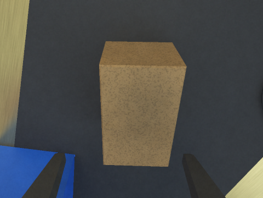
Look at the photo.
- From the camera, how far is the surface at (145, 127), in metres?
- Estimated at 0.125 m.
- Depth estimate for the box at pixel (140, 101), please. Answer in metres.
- The box at pixel (140, 101) sits about 0.116 m away.
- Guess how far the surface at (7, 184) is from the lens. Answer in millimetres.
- About 154 mm.
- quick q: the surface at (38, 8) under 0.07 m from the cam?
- No
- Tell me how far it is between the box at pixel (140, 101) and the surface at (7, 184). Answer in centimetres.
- Roughly 12.0 cm.
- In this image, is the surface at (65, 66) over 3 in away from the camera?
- Yes
